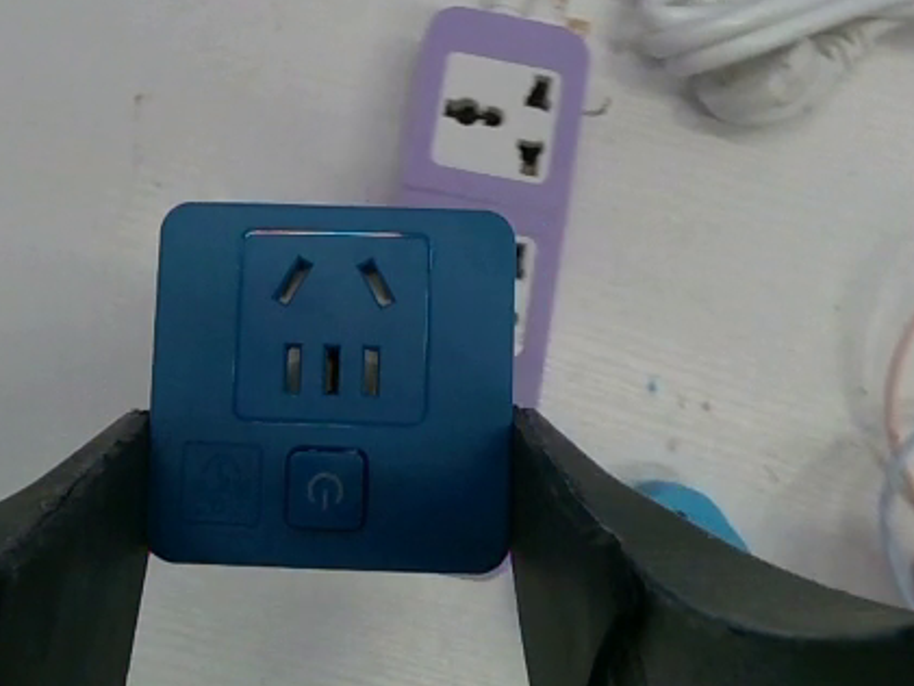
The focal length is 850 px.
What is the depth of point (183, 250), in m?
0.137
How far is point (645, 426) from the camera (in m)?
0.262
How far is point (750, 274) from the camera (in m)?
0.270
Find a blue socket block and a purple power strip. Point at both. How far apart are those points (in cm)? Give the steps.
Blue socket block: at (333, 352), depth ≈ 13.4 cm
Purple power strip: at (502, 77), depth ≈ 24.0 cm
Offset in the image plane ≈ 8.1 cm
Depth offset = 24.0 - 13.4 = 10.6 cm
Straight-line distance = sqrt(offset in the image plane^2 + depth offset^2) = sqrt(8.1^2 + 10.6^2) = 13.3 cm
